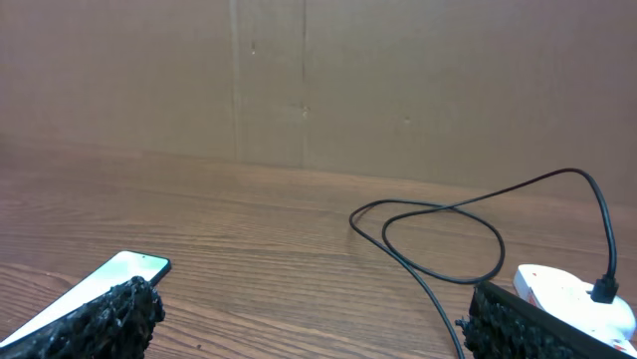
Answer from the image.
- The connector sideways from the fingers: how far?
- right by 24.0 cm
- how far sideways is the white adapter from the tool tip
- right by 21.4 cm
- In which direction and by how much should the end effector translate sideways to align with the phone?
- left by 22.2 cm
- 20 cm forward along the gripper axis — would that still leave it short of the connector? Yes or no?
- no
